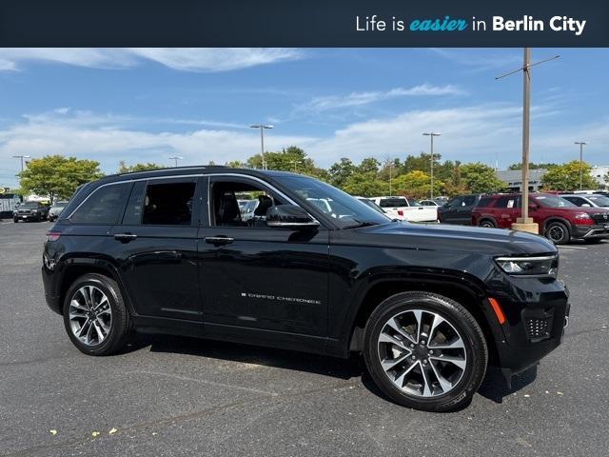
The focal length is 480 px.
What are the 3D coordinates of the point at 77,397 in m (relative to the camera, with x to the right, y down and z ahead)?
(-1.76, 1.31, 3.68)

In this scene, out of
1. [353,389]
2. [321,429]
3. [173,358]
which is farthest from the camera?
[173,358]

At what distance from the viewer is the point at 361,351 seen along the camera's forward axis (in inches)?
148

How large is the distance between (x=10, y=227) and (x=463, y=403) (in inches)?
1372

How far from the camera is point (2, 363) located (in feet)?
14.7

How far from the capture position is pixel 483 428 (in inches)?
122

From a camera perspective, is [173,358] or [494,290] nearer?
[494,290]

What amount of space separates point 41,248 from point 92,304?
42.8 feet

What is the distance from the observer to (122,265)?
4391 mm

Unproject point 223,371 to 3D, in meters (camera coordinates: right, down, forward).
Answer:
(-0.71, 1.25, 4.17)

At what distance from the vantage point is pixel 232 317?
12.9 feet

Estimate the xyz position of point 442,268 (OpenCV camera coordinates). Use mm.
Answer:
(949, 271, 3260)

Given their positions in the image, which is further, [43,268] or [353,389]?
[43,268]

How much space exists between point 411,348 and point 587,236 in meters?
13.0

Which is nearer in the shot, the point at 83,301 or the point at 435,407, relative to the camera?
the point at 435,407

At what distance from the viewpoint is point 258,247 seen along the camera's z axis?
383 cm

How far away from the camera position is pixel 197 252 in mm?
4043

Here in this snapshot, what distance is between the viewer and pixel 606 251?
12375 mm

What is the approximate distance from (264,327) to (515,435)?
1.92 metres

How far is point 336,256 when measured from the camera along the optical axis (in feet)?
11.7

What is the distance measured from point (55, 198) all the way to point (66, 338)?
6403cm

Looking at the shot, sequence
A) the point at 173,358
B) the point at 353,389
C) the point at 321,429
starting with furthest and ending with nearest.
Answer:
the point at 173,358
the point at 353,389
the point at 321,429

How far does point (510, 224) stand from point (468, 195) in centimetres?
418
